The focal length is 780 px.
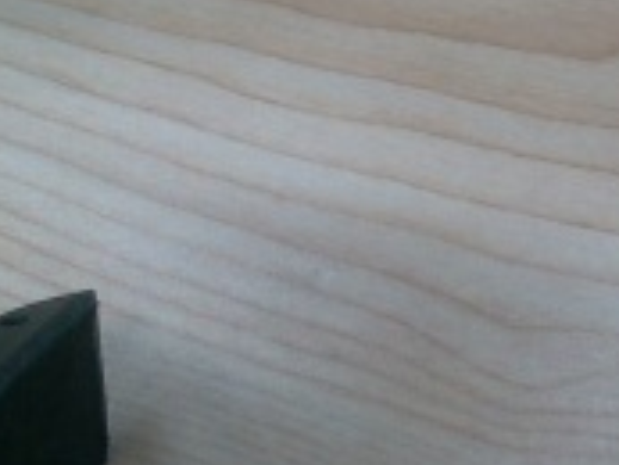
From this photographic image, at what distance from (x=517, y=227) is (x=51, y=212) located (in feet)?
0.232

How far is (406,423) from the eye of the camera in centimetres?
10.1

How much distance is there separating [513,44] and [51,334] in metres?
0.094

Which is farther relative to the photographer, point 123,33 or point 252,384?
point 123,33

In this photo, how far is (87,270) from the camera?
0.381 feet

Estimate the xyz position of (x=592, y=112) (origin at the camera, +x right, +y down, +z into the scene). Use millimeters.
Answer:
(46, -19, 128)

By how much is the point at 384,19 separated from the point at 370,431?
0.247 feet

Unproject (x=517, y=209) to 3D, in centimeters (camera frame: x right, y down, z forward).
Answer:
(3.2, -0.3, 11.8)

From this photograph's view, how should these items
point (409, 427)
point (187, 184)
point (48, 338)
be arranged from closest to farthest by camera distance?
point (48, 338) → point (409, 427) → point (187, 184)

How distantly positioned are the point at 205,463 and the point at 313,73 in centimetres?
6.8

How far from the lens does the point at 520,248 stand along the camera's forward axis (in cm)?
11.4

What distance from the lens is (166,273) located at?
0.115 metres

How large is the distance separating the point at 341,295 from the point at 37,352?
48mm

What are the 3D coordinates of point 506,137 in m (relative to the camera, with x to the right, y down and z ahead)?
(0.032, -0.015, 0.125)

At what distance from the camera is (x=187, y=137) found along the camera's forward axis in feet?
0.421

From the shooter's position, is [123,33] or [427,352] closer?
[427,352]

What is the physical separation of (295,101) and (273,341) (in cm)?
4.3

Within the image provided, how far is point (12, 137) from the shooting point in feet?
0.427

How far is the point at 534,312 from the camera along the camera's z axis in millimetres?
109

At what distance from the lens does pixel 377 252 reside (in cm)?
11.5

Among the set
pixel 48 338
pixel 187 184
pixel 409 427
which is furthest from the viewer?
pixel 187 184

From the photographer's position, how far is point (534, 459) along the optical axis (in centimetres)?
9.7

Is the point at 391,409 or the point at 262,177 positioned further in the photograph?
the point at 262,177
